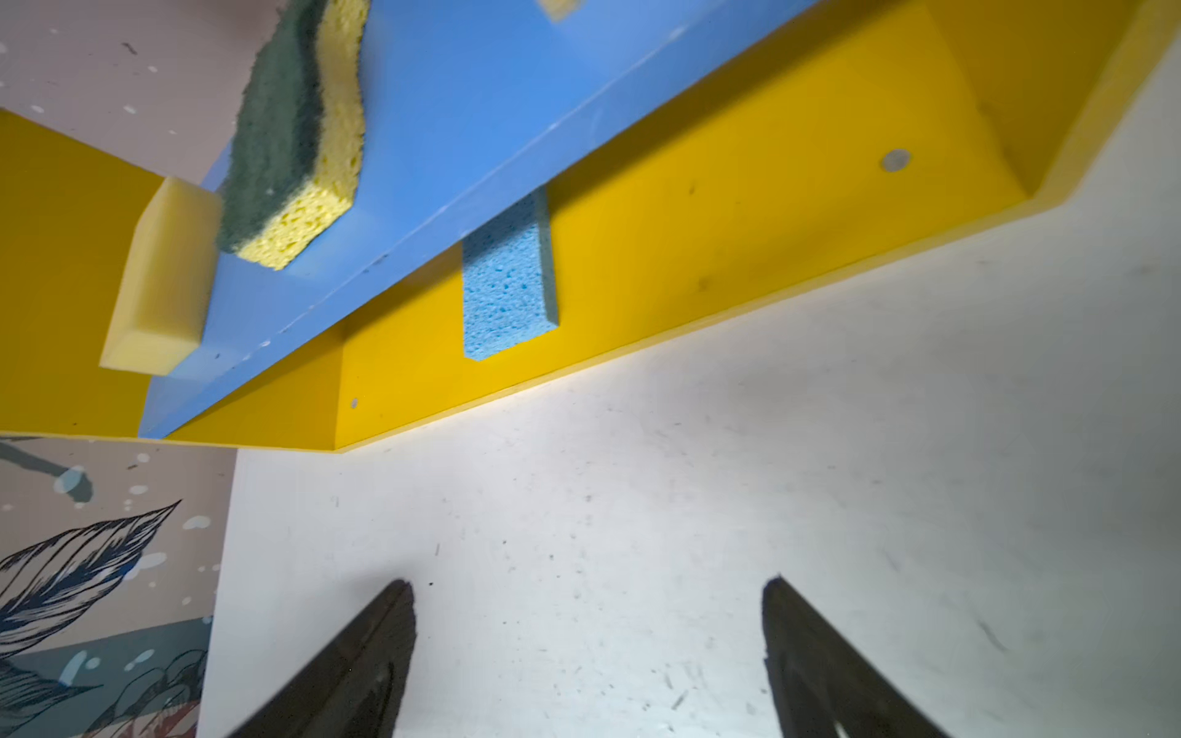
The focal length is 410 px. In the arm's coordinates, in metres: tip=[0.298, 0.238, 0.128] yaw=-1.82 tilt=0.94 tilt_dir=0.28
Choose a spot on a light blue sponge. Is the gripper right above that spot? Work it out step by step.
Light blue sponge: pixel (510, 298)
Where the gripper would land: (740, 556)
Gap right in the image ≈ -0.123 m
Gap up in the image ≈ 0.141 m
Image right, in the arm's axes = (cos(yaw), sin(yaw)) = (cos(-1.82), sin(-1.82)) = (-0.247, -0.969)
Image up, in the arm's axes = (-sin(yaw), cos(yaw)) = (0.969, -0.247)
Move = gap right × image right + gap up × image up = -0.123 × (-0.247, -0.969) + 0.141 × (0.969, -0.247) = (0.167, 0.084) m
New position = tip + move = (0.298, 0.238) + (0.167, 0.084) = (0.465, 0.322) m
Distance to move = √(0.167² + 0.084²) = 0.187 m
Lined up (within 0.02 m)? 0.187 ≥ 0.02, so no
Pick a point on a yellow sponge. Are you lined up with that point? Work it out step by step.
Yellow sponge: pixel (162, 303)
Where the gripper would land: (740, 556)
Gap right in the image ≈ -0.256 m
Gap up in the image ≈ 0.119 m
Image right, in the arm's axes = (cos(yaw), sin(yaw)) = (cos(-1.82), sin(-1.82)) = (-0.247, -0.969)
Image up, in the arm's axes = (-sin(yaw), cos(yaw)) = (0.969, -0.247)
Move = gap right × image right + gap up × image up = -0.256 × (-0.247, -0.969) + 0.119 × (0.969, -0.247) = (0.179, 0.219) m
New position = tip + move = (0.298, 0.238) + (0.179, 0.219) = (0.477, 0.457) m
Distance to move = √(0.179² + 0.219²) = 0.283 m
Lined up (within 0.02 m)? 0.283 ≥ 0.02, so no
